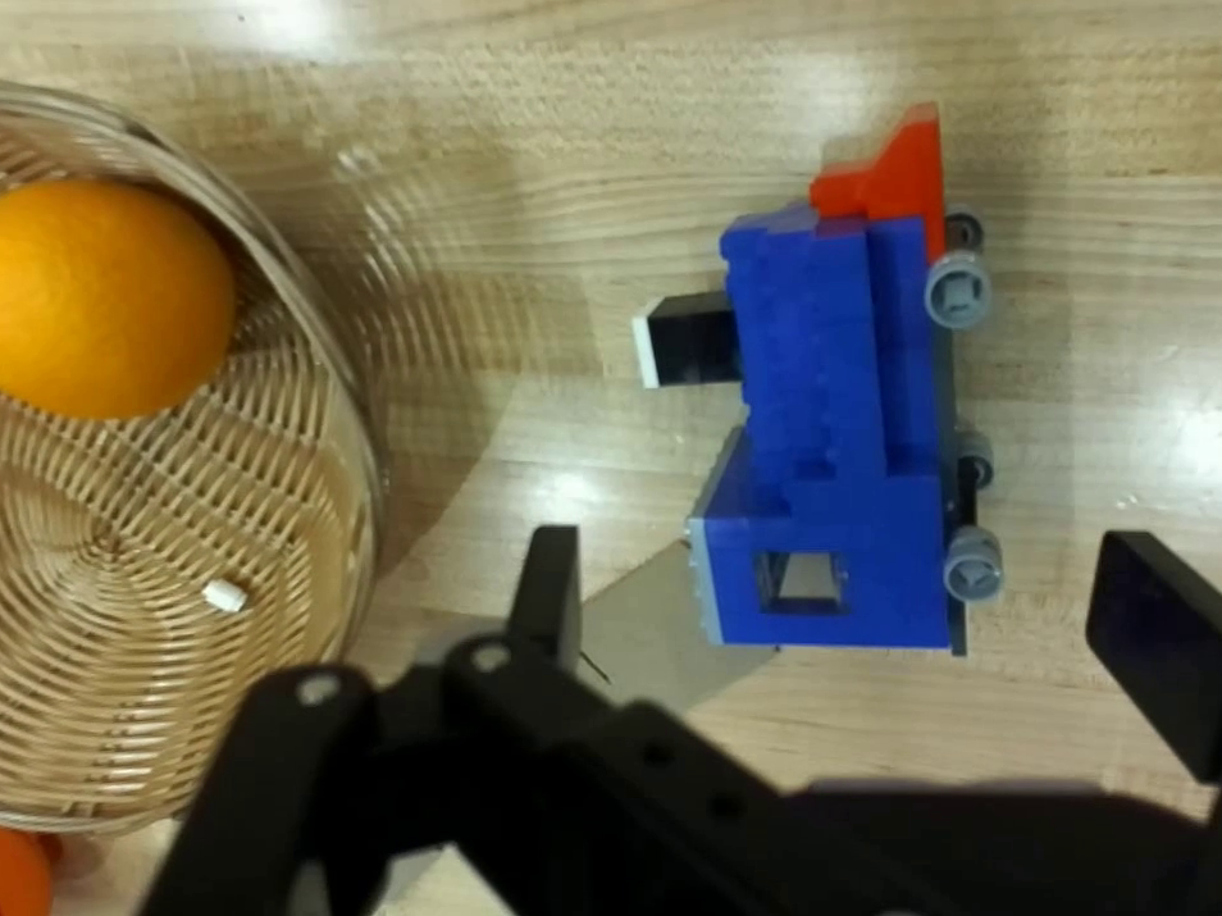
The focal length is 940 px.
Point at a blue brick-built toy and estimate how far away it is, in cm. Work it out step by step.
Location: (844, 547)
Opposite edges: (808, 204), (829, 644)
Size in the image = sqrt((829 - 808)^2 + (644 - 204)^2) = 441 px
Actual size: about 9.1 cm
Depth = focal length * actual size / size in the image = 940 * 9.1 / 441 = 19.4 cm
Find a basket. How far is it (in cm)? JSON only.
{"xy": [53, 673], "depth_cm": 30.0}
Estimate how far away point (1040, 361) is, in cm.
21.9
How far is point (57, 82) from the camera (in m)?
0.237
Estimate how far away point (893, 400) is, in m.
0.177
